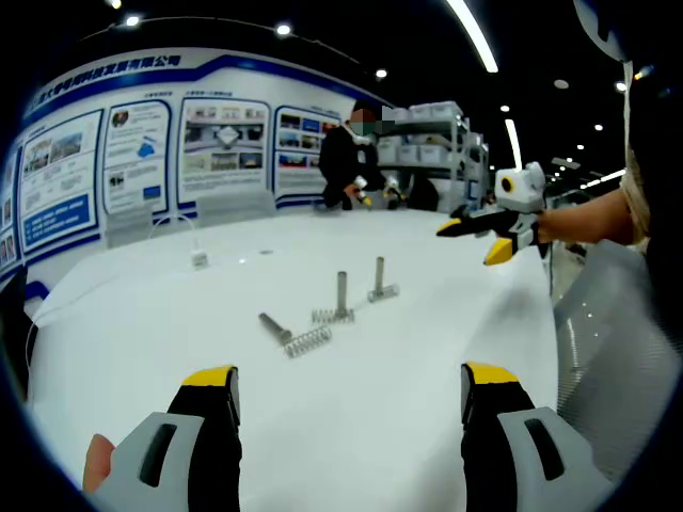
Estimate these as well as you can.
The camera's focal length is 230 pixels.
Find any pins and give the pixel. Answer "N/A" if you can't see it.
(342,291)
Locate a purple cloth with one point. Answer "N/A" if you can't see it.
N/A
